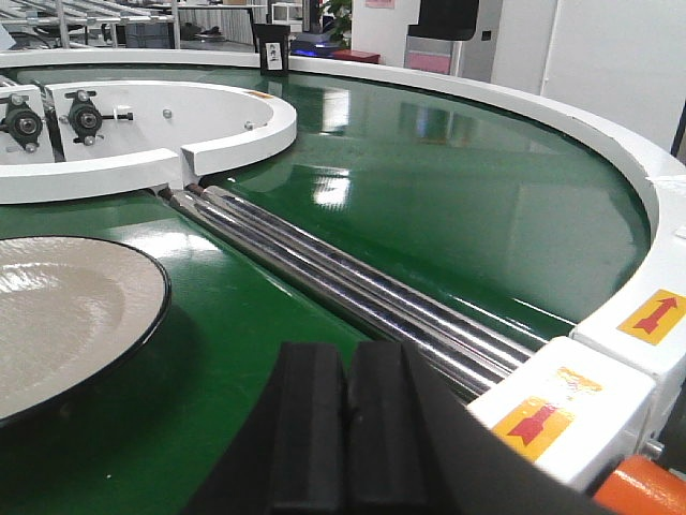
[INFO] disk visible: 1.
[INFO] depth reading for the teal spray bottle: No teal spray bottle in this image.
